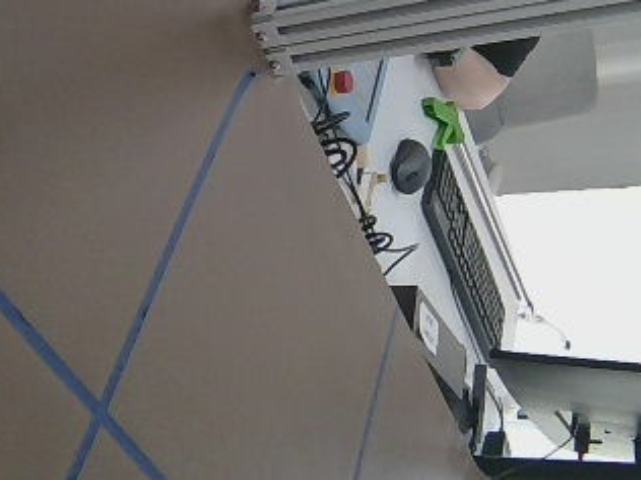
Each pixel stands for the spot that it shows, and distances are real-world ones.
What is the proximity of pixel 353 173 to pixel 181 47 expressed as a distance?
582 mm

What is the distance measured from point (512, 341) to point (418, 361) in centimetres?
81.7

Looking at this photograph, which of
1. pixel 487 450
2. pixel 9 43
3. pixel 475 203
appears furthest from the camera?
pixel 475 203

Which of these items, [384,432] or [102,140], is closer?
[102,140]

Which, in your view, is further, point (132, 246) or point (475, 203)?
point (475, 203)

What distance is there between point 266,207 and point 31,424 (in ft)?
1.110

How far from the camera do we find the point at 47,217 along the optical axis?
0.563 metres

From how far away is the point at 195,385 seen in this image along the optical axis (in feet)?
2.328

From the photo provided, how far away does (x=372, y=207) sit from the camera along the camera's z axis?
52.80 inches

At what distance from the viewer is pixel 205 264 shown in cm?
73.0

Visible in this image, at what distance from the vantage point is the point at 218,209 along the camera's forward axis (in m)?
0.753

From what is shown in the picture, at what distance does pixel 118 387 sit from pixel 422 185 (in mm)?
990

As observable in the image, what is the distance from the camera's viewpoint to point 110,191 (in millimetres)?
622

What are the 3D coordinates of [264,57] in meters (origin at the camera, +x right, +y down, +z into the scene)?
(-0.049, -0.163, 0.834)

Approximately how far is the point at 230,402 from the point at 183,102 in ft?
0.791

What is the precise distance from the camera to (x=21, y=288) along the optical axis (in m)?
0.540

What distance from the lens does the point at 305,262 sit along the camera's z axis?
0.894 metres

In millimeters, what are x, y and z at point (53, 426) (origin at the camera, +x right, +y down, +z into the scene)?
(-161, 113, 561)

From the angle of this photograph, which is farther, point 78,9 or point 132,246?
point 132,246

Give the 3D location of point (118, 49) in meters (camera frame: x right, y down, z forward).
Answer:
(-0.140, -0.132, 0.639)

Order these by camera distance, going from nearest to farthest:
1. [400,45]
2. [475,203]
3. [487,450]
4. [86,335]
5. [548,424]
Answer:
1. [86,335]
2. [400,45]
3. [548,424]
4. [487,450]
5. [475,203]

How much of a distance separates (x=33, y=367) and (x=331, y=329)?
1.416 ft

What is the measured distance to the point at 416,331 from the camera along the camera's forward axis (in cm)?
127.2
